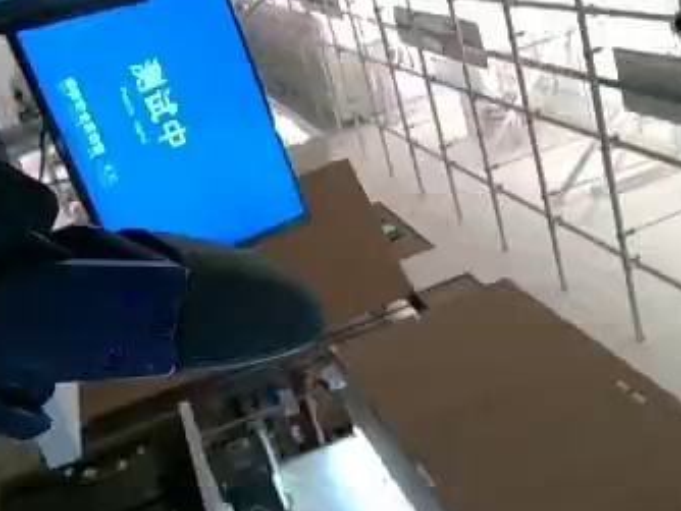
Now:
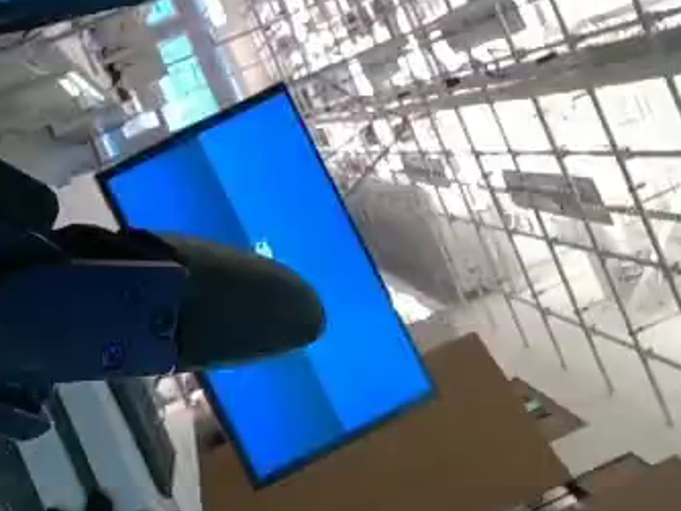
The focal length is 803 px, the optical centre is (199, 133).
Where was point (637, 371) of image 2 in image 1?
[485, 203]
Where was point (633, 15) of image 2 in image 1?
out of view
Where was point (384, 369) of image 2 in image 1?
[262, 194]
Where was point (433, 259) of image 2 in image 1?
[317, 86]
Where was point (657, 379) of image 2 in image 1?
[501, 211]
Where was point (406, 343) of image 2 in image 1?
[286, 168]
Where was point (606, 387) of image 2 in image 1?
[456, 215]
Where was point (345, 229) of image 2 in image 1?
[239, 54]
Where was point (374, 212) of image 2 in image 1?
[265, 36]
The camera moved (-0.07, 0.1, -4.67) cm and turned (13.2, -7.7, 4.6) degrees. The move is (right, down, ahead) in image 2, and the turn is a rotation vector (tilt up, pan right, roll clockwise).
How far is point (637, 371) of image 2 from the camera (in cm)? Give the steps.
Match in image 1: (485, 203)
Lens distortion: small
Without the rotation = (485, 203) rotated by (-13.2, 7.7, -4.6) degrees = (644, 376)
Disparity in x = 644 - 637 = 7 px, too small to triangulate
Depth ~ 425.0 cm
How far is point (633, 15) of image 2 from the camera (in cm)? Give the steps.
Match in image 1: out of view, so can't triangulate
Depth ~ 338.6 cm
